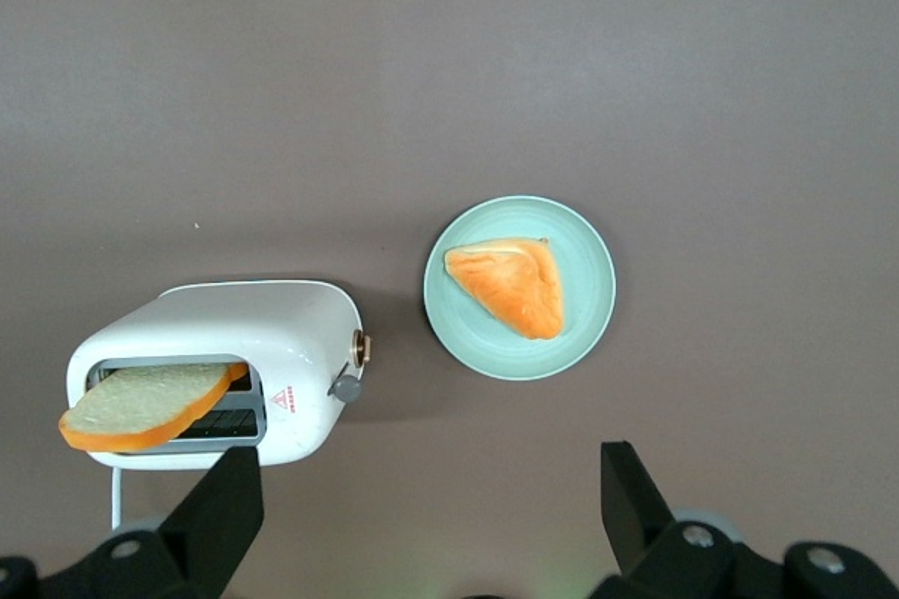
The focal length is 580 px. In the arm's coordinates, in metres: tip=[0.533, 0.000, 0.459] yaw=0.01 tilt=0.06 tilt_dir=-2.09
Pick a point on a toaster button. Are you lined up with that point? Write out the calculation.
Toaster button: pixel (343, 388)
Going straight down, the gripper lands at: (478, 213)
Gap right in the picture: about -0.115 m
Gap up in the picture: about -0.133 m
Picture right, in the arm's axes = (cos(yaw), sin(yaw)) = (cos(0.01), sin(0.01)) = (1.000, 0.010)
Picture up, in the arm's axes = (-sin(yaw), cos(yaw)) = (-0.010, 1.000)
Move = gap right * picture right + gap up * picture up = -0.115 * (1.000, 0.010) + (-0.133) * (-0.010, 1.000) = (-0.114, -0.134) m
Target = tip + move = (0.533, 0.000) + (-0.114, -0.134) = (0.419, -0.134) m
Length of the move = sqrt((-0.114)^2 + (-0.134)^2) = 0.176 m
Lined up (within 0.02 m)? 0.176 >= 0.02, so no
